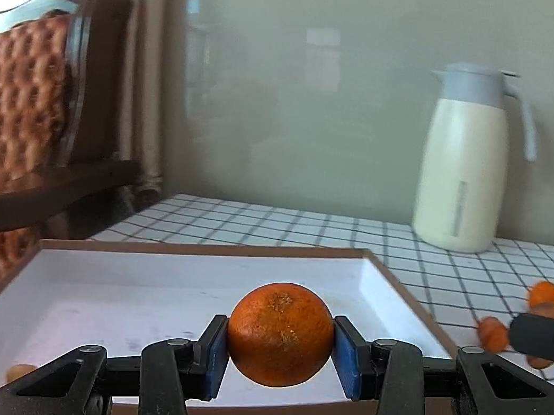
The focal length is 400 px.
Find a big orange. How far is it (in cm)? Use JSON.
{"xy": [280, 335], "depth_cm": 12.6}
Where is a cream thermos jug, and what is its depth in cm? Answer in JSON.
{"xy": [465, 156], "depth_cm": 50.4}
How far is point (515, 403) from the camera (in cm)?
6.4
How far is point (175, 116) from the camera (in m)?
0.735
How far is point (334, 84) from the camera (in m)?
0.654
